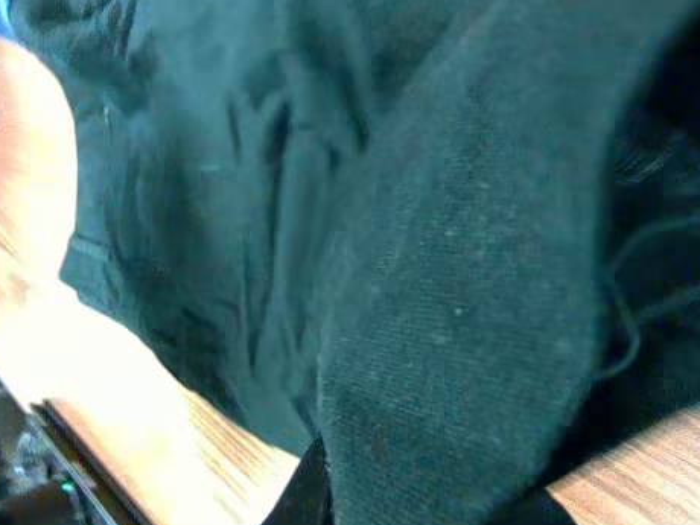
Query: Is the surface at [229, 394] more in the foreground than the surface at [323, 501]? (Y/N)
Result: N
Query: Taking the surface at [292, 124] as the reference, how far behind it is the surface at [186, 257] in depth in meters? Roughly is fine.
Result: 0.08
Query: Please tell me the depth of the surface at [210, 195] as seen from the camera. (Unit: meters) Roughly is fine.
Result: 0.28
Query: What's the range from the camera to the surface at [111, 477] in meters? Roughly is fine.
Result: 0.50
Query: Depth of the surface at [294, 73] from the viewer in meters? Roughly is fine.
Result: 0.22
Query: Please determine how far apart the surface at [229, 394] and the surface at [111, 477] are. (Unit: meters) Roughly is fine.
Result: 0.28
